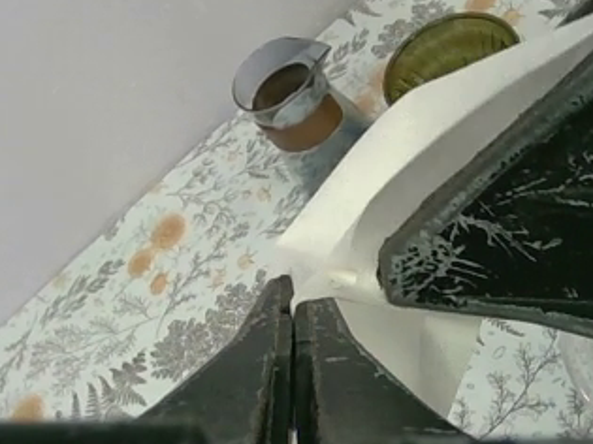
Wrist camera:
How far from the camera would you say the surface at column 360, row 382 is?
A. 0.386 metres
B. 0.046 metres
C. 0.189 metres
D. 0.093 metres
D
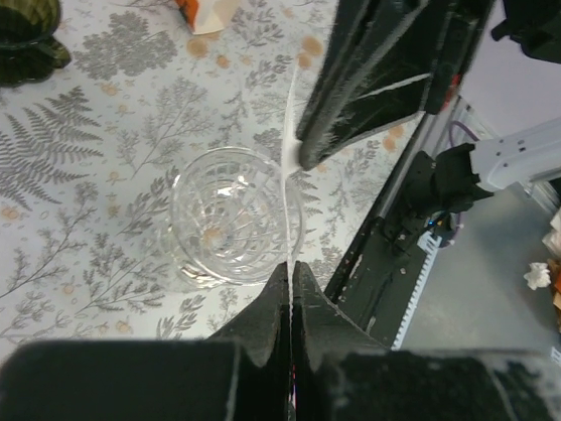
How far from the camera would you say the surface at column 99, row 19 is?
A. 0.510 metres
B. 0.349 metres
A
